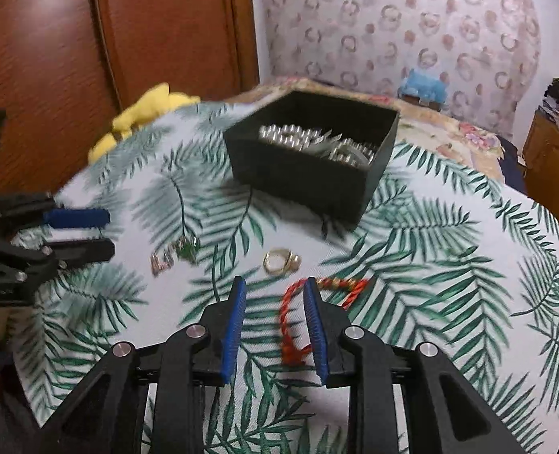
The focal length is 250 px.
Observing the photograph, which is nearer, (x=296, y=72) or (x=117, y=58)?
(x=117, y=58)

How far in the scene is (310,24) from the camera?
5.054 feet

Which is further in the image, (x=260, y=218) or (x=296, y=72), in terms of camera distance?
(x=296, y=72)

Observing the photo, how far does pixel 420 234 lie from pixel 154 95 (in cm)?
76.0

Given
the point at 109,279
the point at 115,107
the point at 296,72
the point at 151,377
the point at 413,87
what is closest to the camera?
the point at 151,377

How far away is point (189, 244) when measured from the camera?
19.2cm

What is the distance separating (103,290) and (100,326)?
33 millimetres

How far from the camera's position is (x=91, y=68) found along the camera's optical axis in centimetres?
56.5

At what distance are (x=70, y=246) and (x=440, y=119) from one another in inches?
55.63

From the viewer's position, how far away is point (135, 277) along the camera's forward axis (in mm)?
174

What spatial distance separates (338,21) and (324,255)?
2.11 m

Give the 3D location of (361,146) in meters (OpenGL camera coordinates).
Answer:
(0.088, 0.086, -0.246)

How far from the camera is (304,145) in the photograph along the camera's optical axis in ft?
0.77

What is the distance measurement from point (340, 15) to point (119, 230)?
6.996 feet

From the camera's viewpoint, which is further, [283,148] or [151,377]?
[283,148]

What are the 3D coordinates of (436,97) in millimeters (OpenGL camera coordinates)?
(1178, 962, -1383)

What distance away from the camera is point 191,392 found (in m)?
0.05

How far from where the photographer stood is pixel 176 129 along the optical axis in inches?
13.79

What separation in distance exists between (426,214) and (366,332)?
162 millimetres

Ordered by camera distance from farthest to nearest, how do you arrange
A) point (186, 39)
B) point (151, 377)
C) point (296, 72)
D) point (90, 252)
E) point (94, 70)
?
1. point (296, 72)
2. point (186, 39)
3. point (94, 70)
4. point (90, 252)
5. point (151, 377)

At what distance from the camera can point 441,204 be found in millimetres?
201

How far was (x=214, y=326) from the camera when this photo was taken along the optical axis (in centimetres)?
8.5

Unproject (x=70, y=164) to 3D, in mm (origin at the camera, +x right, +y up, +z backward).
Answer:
(-788, 235, -661)
